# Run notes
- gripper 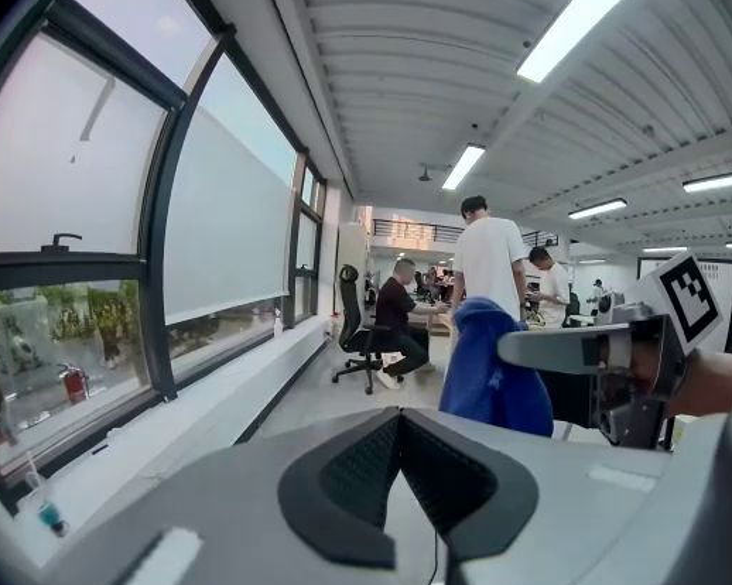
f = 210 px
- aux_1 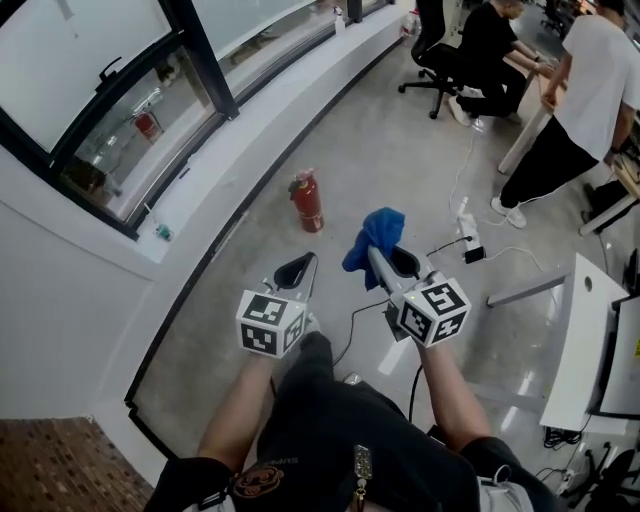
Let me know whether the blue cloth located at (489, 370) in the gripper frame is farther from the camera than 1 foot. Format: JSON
{"value": false}
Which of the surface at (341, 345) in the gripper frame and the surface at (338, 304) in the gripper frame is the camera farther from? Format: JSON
{"value": "surface at (338, 304) in the gripper frame"}
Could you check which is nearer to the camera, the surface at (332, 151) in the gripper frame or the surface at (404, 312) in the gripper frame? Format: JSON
{"value": "surface at (404, 312) in the gripper frame"}
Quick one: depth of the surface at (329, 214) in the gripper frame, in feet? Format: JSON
{"value_ft": 11.1}
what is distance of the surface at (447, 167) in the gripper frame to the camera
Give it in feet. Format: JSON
{"value_ft": 9.7}
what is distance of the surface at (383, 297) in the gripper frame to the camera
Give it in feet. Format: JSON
{"value_ft": 6.4}
